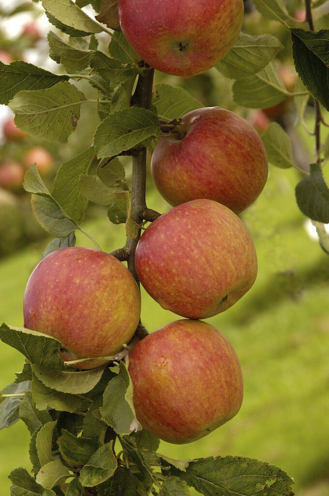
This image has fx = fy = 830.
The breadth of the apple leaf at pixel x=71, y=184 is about 3 centimetres.
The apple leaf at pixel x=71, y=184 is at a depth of 57 centimetres.
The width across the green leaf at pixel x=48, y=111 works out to 3 centimetres.
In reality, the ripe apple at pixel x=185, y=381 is 8 centimetres wide.
